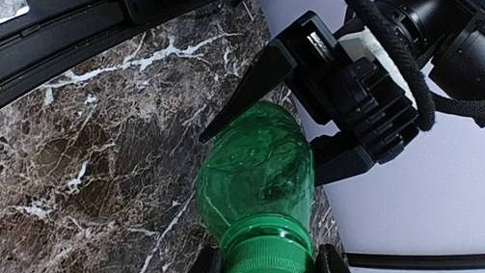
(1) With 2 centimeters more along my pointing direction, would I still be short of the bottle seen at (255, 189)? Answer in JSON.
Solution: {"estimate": true}
